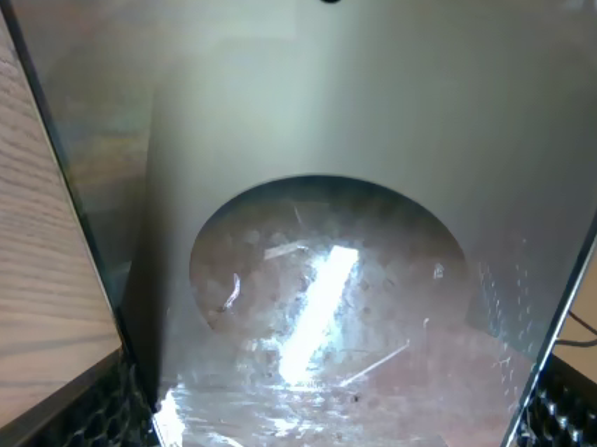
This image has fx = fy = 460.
Would you say the phone at (x=342, y=226) is less than 2 cm from the gripper's fingertips? Answer yes or no.
Answer: No
